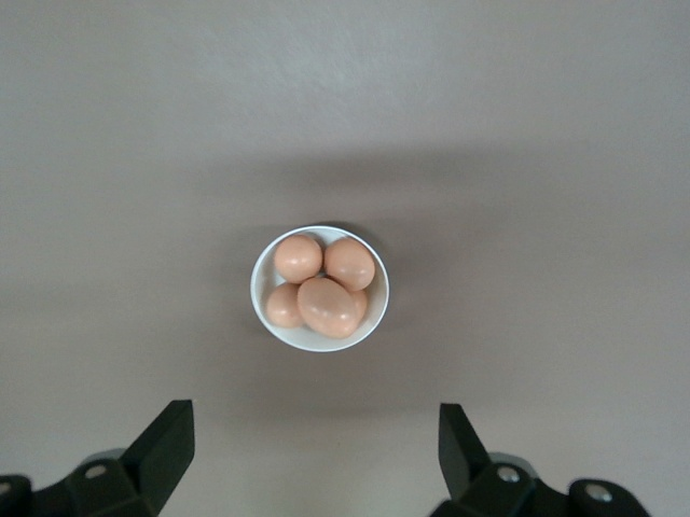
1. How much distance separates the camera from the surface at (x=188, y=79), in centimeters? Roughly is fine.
35 centimeters
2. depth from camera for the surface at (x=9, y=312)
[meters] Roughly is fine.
0.42 meters
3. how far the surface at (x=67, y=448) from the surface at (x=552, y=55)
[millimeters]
648 millimeters
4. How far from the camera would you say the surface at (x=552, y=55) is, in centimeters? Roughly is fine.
35 centimeters
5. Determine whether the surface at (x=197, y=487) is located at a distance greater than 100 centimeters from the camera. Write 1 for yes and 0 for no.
0
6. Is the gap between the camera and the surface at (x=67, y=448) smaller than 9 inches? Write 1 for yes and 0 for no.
0
